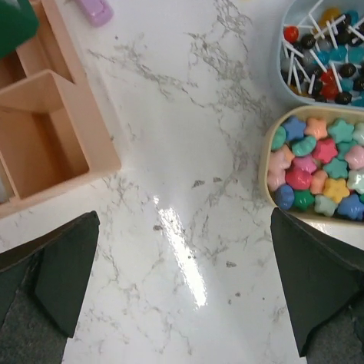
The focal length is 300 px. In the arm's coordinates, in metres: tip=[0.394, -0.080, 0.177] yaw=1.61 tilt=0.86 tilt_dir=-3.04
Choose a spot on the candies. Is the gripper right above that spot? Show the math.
Candies: pixel (345, 168)
Where the gripper would land: (196, 195)
Offset right in the image ≈ 0.141 m
Offset up in the image ≈ 0.026 m
Image right, in the arm's axes = (cos(yaw), sin(yaw)) = (cos(1.61), sin(1.61)) = (-0.039, 0.999)
Image up, in the arm's axes = (-sin(yaw), cos(yaw)) = (-0.999, -0.039)
Move = offset right × image right + offset up × image up = 0.141 × (-0.039, 0.999) + 0.026 × (-0.999, -0.039) = (-0.031, 0.140) m
Goal = tip + move = (0.394, -0.080) + (-0.031, 0.140) = (0.363, 0.060) m
Distance to move = √((-0.031)² + 0.140²) = 0.143 m
Lined up (within 0.02 m)? 0.143 ≥ 0.02, so no
